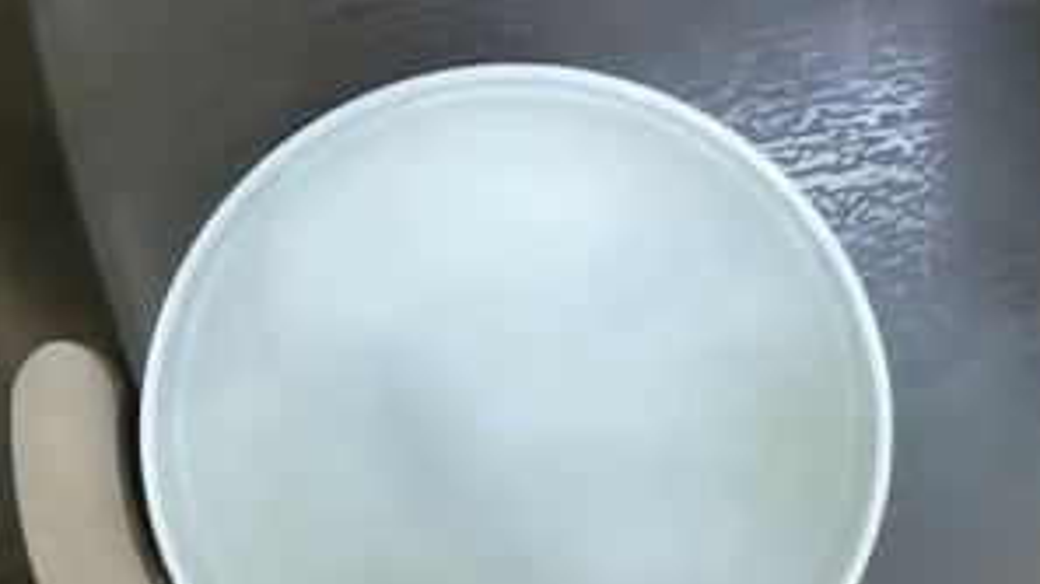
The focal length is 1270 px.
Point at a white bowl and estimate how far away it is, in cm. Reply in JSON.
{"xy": [512, 428], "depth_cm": 22.2}
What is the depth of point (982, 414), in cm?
23.8
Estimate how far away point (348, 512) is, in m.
0.213
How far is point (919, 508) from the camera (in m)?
0.243
